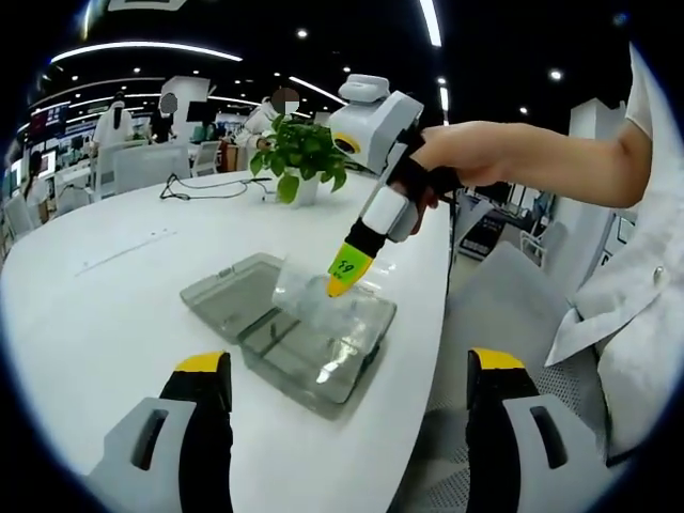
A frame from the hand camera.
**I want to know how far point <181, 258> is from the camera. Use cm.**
Close to 33.2cm.

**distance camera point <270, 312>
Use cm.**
Around 23.1cm.

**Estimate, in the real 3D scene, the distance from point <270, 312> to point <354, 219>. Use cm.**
Roughly 52.7cm in a straight line.

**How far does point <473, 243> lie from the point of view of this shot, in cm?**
Looks like 267.5cm.

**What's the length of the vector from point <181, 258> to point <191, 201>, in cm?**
The distance is about 38.0cm.

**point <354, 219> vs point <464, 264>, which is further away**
Point <464, 264>.

